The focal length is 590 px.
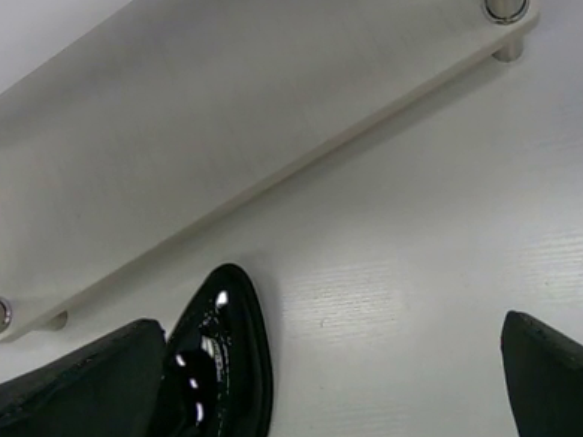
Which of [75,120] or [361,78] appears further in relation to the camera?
[75,120]

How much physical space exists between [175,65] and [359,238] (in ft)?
0.650

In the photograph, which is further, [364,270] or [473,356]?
[364,270]

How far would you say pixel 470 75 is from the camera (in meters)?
0.457

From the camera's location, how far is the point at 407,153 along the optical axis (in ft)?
1.524

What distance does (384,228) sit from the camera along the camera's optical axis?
1.511ft

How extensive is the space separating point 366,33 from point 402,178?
0.367 feet

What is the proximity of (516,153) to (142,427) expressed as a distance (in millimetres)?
372

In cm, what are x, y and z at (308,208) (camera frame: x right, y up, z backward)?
(1.5, 0.8, -48.7)

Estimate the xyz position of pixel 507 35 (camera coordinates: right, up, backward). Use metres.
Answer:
(0.145, 0.123, -0.391)

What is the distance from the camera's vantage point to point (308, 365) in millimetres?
464

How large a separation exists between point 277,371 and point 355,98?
221mm

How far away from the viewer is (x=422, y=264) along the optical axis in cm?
44.5

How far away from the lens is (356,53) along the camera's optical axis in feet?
1.398

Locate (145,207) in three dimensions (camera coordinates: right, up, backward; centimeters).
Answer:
(-11.1, 0.8, -46.8)

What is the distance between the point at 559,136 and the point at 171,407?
348 mm

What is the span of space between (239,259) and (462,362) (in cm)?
20.0

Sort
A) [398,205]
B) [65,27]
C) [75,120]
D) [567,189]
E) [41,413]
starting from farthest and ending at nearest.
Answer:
[65,27], [75,120], [398,205], [567,189], [41,413]

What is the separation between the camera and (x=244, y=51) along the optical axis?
0.460 metres

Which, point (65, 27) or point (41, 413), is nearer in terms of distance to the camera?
point (41, 413)

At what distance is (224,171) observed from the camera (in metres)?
0.448

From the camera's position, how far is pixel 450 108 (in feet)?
1.502

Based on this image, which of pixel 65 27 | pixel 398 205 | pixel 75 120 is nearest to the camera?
pixel 398 205
